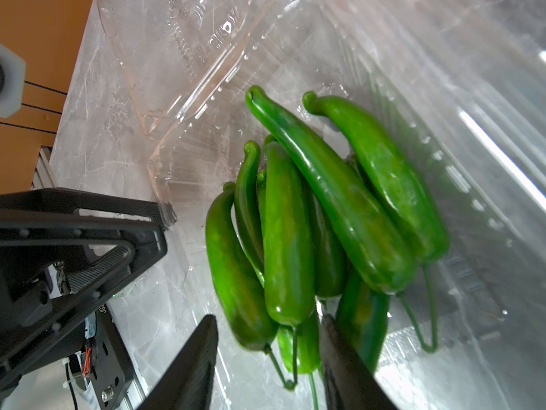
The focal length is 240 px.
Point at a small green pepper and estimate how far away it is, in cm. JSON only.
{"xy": [404, 197], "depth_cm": 9.7}
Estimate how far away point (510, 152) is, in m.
0.102
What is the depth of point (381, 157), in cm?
10.3
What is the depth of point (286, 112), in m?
0.117
